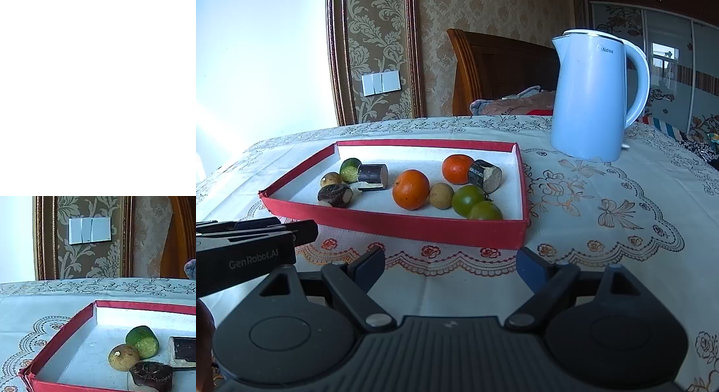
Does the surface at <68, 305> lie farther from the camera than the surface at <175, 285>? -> No
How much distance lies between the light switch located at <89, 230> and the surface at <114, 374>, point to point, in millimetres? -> 781 millimeters
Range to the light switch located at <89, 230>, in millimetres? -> 992 millimeters
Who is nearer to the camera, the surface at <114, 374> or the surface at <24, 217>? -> The surface at <114, 374>
